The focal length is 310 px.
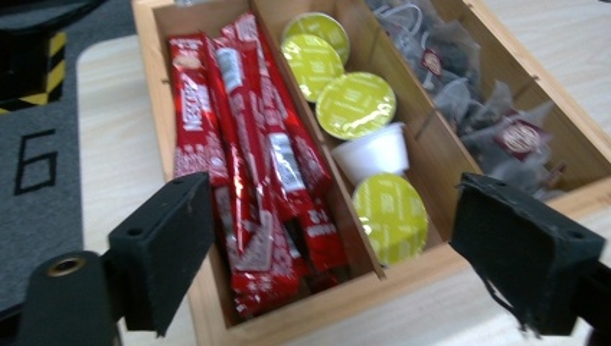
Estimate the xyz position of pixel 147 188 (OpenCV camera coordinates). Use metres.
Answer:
(-0.118, 0.011, 0.232)

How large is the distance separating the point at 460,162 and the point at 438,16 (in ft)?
0.432

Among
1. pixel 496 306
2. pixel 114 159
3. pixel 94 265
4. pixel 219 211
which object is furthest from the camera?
pixel 114 159

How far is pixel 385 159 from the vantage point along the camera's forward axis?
190mm

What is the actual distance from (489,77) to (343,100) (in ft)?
0.328

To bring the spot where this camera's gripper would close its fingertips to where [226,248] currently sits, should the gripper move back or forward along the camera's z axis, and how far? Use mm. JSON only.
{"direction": "forward", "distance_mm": 29}

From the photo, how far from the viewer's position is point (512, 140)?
17.1 cm

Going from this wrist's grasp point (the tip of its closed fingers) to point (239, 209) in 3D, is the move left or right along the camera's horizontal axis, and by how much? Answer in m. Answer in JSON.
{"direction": "left", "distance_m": 0.040}

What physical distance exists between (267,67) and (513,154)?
15.3 cm

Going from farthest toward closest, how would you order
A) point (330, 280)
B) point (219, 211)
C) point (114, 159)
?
point (114, 159) > point (330, 280) > point (219, 211)

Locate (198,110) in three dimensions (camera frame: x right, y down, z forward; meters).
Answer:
(-0.057, -0.034, 0.167)

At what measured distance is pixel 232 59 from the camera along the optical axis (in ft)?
0.588

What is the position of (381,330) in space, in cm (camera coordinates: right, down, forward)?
(4.7, 9.7, 19.2)

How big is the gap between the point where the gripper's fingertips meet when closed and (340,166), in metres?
0.089

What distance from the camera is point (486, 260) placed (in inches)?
3.23

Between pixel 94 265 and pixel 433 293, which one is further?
pixel 433 293

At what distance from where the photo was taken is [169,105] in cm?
17.3

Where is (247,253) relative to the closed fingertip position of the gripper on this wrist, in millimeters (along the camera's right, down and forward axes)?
(-34, 26, 18)

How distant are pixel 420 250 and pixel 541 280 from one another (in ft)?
0.395

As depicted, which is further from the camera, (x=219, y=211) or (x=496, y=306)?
(x=496, y=306)

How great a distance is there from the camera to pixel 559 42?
309 millimetres

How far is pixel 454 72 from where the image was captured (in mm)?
217

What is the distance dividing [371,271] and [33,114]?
127.3 cm

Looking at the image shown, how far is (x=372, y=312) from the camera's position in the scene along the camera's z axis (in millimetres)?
197

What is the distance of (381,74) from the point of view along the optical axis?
0.219m

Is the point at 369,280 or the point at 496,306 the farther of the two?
the point at 496,306

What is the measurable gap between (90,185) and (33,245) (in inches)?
32.66
